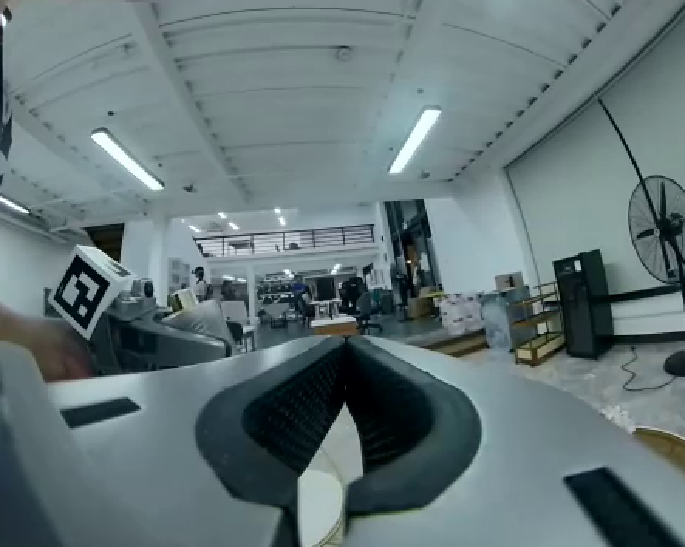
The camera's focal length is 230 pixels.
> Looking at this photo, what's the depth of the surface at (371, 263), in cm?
536.3
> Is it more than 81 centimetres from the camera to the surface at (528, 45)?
Yes
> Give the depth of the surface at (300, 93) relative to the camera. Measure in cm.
173.8
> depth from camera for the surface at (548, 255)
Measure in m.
2.640
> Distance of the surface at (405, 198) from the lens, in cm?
402.4
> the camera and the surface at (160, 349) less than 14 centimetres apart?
No
